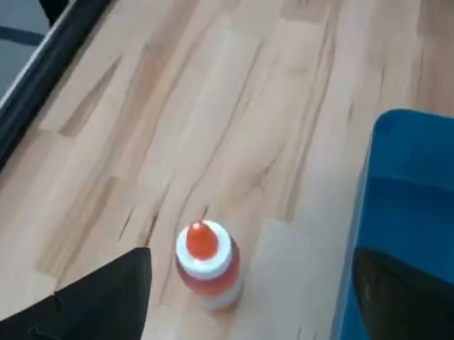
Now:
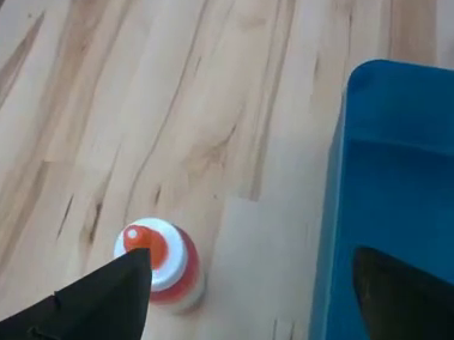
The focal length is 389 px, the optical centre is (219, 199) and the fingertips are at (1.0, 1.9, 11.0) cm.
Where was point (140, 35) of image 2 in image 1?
[199, 77]
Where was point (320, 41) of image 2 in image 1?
[355, 90]
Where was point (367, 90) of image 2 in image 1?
[390, 135]
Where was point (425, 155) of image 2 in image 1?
[445, 194]
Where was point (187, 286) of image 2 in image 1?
[228, 283]
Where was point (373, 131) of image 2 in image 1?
[396, 170]
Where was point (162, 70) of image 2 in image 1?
[216, 107]
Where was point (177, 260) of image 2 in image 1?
[224, 255]
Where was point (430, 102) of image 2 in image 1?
[448, 148]
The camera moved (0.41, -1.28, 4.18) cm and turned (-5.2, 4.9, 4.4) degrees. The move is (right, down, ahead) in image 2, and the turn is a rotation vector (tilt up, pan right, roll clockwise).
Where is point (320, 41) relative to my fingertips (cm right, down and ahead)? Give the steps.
In image 1: (355, 90)
Lens distortion: small
Without the rotation = (355, 90) rotated by (5.2, -4.9, -4.4) degrees = (312, 45)
Disparity in x = 312 − 320 = -8 px, too small to triangulate
Depth ≈ 30.3 cm
Right of the camera = (x − centre x) × depth / focal length = (320 − 219) × 30.3 / 389 = 7.9 cm
Down from the camera = (y − centre y) × depth / focal length = (41 − 199) × 30.3 / 389 = -12.3 cm
Offset = (right, down, depth) − fingertips = (7.9, -12.3, 30.3) − (1.0, 1.9, 11.0) = (6.9, -14.2, 19.3) cm
Between the fingers? no
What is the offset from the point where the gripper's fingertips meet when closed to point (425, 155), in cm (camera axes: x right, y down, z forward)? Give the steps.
In image 1: (445, 194)
Lens distortion: small
Without the rotation = (445, 194) rotated by (5.2, -4.9, -4.4) degrees = (402, 144)
Disparity in x = 402 − 425 = -23 px
Pixels from centre = 402 − 219 = 183 px
Depth = (focal length × move right − pixels from centre × move ahead) / disparity = (389 × 0.41 − 183 × 4.18) / (-23) = (159.49 − 764.94) / (-23) = -605.45 / (-23) = 26.3 cm
Right of the camera ≈ 14.1 cm
Down from the camera ≈ -3.0 cm
Offset = (right, down, depth) − fingertips = (14.1, -3.0, 26.3) − (1.0, 1.9, 11.0) = (13.1, -4.9, 15.3) cm
Between the fingers? no
